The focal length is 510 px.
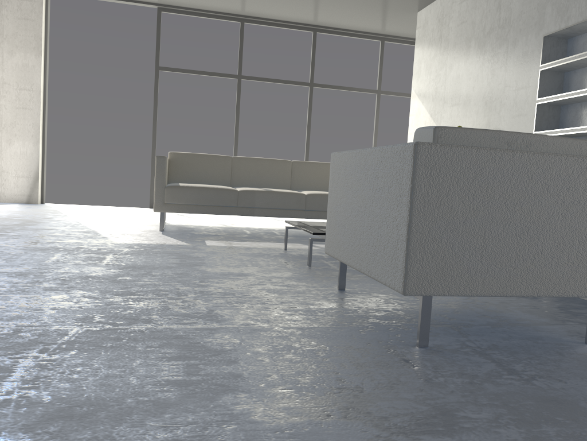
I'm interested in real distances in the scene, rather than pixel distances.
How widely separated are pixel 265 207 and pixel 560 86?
248cm

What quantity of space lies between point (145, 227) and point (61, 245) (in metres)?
1.23

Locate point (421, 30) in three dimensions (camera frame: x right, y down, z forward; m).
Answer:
(1.46, -2.17, 5.82)

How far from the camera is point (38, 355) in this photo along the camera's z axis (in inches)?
48.8

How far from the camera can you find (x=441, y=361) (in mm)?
1382

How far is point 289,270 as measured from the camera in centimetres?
264

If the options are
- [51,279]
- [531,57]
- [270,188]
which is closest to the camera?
[51,279]

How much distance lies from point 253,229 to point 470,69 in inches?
99.9

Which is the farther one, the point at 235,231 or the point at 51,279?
the point at 235,231

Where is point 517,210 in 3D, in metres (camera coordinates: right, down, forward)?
(0.66, -0.03, 1.50)

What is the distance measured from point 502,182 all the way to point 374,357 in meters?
0.63

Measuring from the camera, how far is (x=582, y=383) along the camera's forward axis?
1284 mm

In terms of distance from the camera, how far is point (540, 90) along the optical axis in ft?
12.7

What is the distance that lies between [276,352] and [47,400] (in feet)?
1.87

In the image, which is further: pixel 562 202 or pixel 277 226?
pixel 277 226

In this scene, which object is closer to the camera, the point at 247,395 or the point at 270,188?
the point at 247,395

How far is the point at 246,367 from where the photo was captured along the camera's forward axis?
125 cm

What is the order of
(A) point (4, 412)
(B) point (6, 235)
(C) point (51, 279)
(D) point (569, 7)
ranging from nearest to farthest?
(A) point (4, 412)
(C) point (51, 279)
(B) point (6, 235)
(D) point (569, 7)

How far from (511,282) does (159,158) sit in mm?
3042

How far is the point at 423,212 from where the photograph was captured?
1436 mm

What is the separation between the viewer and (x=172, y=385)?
1115 mm

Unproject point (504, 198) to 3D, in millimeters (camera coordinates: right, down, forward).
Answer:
(618, -65, 1491)

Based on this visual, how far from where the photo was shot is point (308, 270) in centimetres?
268
